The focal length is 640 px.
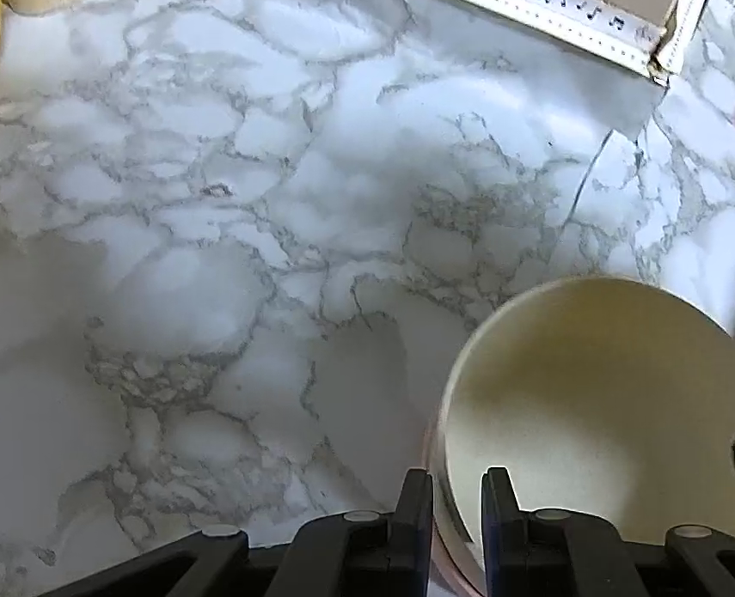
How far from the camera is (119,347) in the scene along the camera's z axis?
0.283 metres

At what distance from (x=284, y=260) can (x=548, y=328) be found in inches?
5.94

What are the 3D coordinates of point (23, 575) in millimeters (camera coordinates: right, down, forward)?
(-153, 115, 232)

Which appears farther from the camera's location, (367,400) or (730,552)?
(367,400)

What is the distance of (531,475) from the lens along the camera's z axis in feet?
0.653

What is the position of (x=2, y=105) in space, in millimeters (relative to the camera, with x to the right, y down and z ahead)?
(-240, -126, 356)

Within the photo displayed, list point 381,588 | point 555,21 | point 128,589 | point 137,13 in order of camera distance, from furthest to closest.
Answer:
point 137,13 → point 555,21 → point 381,588 → point 128,589

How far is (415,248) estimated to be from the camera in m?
0.315

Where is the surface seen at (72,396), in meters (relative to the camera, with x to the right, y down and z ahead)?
(-0.136, 0.042, 0.271)

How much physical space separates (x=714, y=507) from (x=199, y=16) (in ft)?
1.336

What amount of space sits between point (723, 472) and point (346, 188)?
227 millimetres

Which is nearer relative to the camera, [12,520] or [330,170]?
[12,520]

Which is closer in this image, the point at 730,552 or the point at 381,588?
the point at 730,552

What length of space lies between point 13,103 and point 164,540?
29.0cm

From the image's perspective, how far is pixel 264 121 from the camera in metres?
0.350

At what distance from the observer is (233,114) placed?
1.156ft

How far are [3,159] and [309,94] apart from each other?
190 millimetres

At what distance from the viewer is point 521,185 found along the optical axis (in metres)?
0.338

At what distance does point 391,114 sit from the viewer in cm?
35.7

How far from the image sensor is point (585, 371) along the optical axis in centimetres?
20.2

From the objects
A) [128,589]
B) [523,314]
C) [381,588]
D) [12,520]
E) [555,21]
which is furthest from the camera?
[555,21]

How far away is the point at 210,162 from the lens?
0.335 metres

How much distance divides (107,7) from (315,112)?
0.198 m
